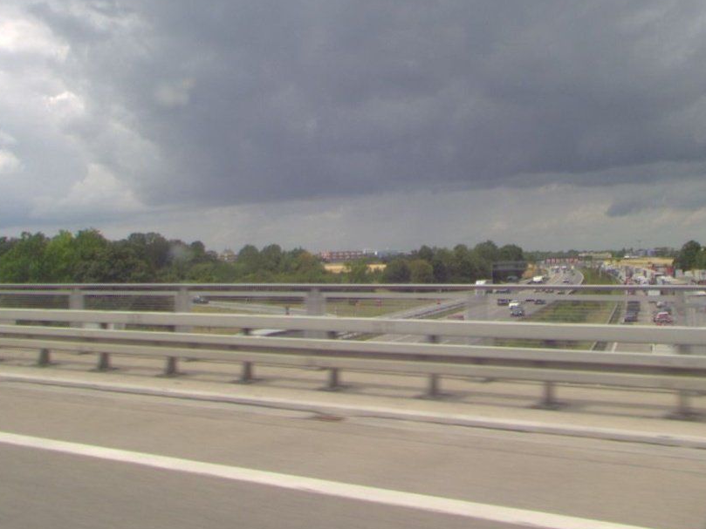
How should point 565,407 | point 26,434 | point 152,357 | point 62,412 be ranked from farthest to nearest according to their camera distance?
point 152,357, point 62,412, point 565,407, point 26,434

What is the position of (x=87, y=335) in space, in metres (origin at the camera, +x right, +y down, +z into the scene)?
(-3.70, 0.96, 12.16)

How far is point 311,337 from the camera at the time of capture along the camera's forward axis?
32.3 ft

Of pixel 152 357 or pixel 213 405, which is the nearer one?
pixel 213 405

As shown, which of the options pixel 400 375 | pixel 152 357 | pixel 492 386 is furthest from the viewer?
pixel 152 357

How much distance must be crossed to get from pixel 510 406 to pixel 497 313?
1.52 m

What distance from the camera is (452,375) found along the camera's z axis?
29.1 feet

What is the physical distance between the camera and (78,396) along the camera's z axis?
10.5 metres

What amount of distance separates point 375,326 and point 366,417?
1.22 m

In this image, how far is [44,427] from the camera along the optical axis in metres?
8.38

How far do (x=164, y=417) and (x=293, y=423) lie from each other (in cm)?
138

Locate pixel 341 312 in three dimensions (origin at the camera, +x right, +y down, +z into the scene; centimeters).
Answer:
(-14, 60, 1126)

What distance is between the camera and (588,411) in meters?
8.37

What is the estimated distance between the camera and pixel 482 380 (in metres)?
9.88

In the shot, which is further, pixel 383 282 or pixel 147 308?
pixel 147 308

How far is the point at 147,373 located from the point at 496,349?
4.78 metres

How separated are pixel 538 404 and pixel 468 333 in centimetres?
101

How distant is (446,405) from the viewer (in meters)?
8.84

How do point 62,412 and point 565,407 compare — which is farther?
point 62,412

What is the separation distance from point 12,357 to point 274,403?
20.2ft

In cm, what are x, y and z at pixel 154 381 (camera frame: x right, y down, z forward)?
(-253, 144, 1106)

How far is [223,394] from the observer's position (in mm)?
10025

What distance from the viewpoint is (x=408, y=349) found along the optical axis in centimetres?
917
